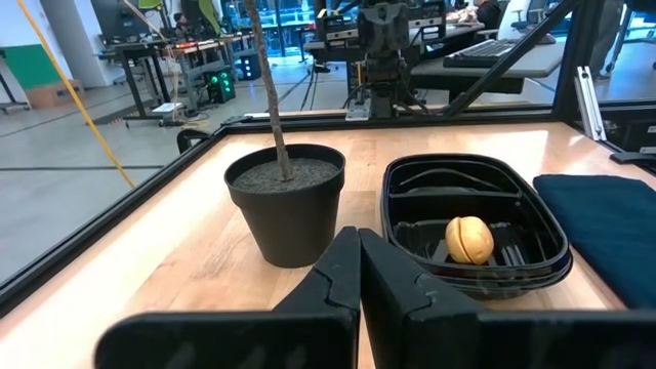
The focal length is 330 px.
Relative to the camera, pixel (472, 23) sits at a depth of 1290mm.
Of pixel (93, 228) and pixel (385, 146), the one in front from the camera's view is pixel (93, 228).
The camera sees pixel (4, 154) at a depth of 3885mm.
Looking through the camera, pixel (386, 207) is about 340mm away.
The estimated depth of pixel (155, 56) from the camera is 4171mm.
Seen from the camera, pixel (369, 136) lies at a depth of 690mm.
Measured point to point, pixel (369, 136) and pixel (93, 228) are 494mm apart.
